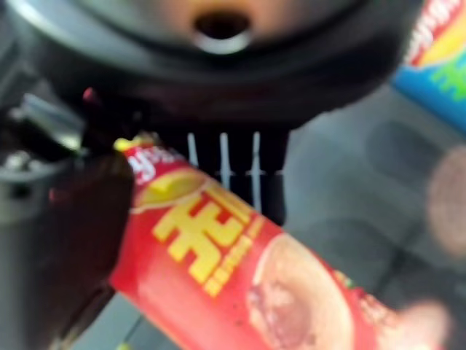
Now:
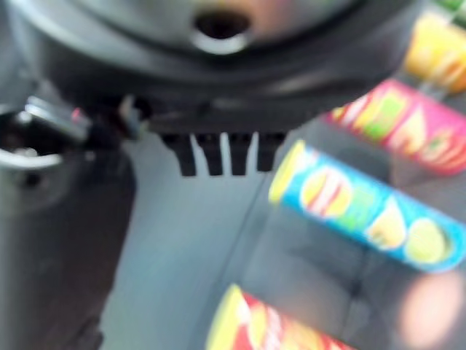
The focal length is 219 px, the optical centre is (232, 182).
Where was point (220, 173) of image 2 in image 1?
moved
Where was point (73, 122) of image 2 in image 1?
moved
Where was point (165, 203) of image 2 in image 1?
hidden
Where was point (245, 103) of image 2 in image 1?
on the gripper
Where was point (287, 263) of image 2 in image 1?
[316, 179]
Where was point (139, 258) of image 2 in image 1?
hidden
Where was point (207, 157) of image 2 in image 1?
on the gripper
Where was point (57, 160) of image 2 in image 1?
on the gripper
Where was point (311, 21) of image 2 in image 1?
on the gripper
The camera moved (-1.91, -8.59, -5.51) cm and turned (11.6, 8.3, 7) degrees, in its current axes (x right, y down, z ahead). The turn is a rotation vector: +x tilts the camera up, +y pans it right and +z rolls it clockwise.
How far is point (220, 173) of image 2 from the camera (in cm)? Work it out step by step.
Same point in image 1: it moved, so can't triangulate
Depth ≈ 12.9 cm
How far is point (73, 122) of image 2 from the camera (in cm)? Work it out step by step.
Same point in image 1: it moved, so can't triangulate
Depth ≈ 6.0 cm
